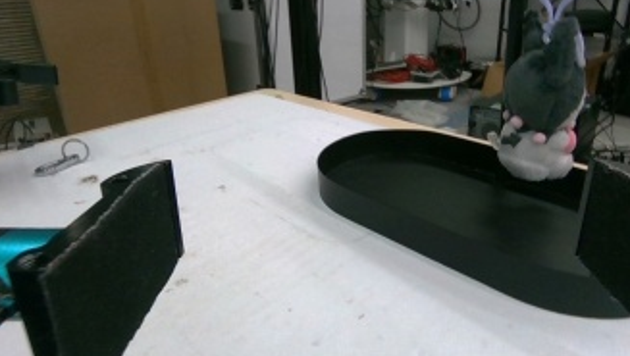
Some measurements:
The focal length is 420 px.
* **distance camera to the surface at 474,168:** 0.41 m
* **the surface at 457,76 depth estimate:** 3.03 m
* **the surface at 37,99 distance to camera:** 2.21 m
* **distant one of the surface at 322,27, the surface at 324,106:** the surface at 322,27
* **front-most of the surface at 457,58, the surface at 124,108:** the surface at 124,108
* **direct distance the surface at 457,76–the surface at 124,108:** 2.26 m
